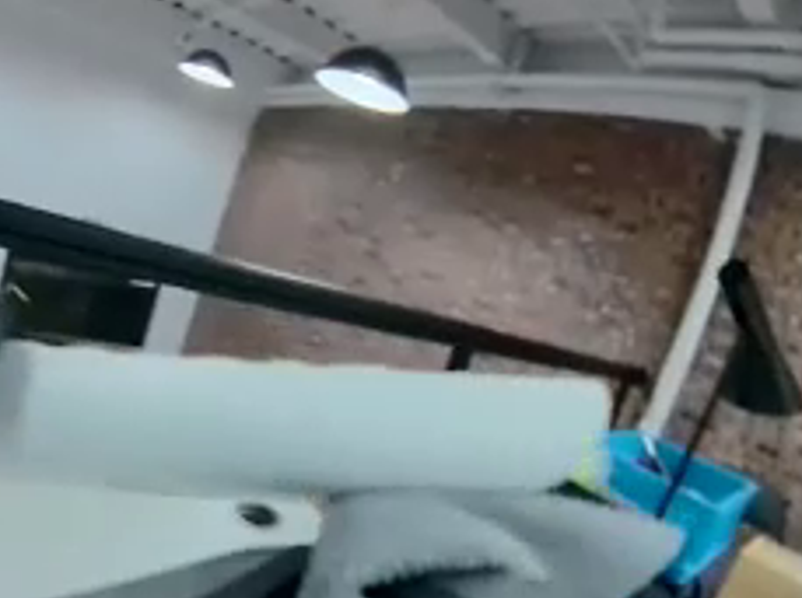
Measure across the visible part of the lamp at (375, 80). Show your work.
Real span ≈ 42.6 cm
Edge pixels: (331, 63), (409, 94)
Span in the image = sqrt((409 - 331)^2 + (94 - 63)^2) = 84 px
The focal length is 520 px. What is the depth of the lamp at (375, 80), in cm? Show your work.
Distance = focal length * real span / span in the image = 520 * 42.6 / 84 = 263.7 cm
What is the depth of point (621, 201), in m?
2.754
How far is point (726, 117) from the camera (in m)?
2.308
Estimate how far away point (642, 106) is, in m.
2.687
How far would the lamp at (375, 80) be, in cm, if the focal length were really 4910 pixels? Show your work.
Distance = focal length * real span / span in the image = 4910 * 42.6 / 84 = 2490.1 cm
